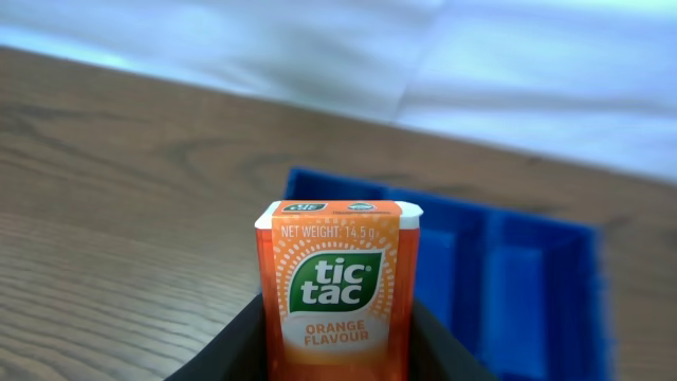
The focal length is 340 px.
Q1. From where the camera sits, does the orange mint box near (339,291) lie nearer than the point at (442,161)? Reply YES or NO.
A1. YES

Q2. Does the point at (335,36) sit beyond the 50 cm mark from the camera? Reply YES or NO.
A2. NO

